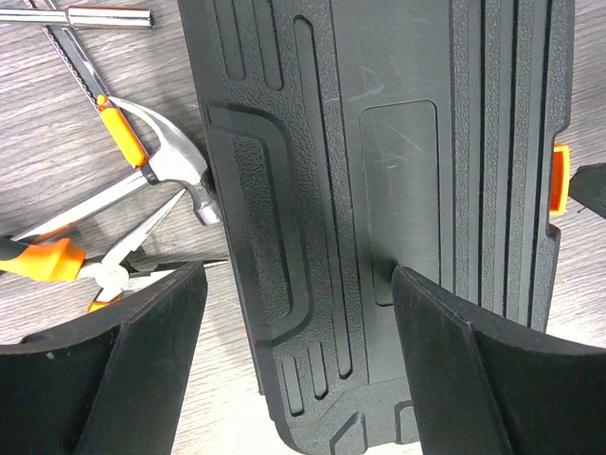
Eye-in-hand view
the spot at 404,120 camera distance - 13.5 cm
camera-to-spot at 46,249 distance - 17.4 cm
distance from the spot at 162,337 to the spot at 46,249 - 11.1 cm
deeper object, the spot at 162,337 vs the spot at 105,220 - The spot at 105,220
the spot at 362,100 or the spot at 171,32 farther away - The spot at 171,32
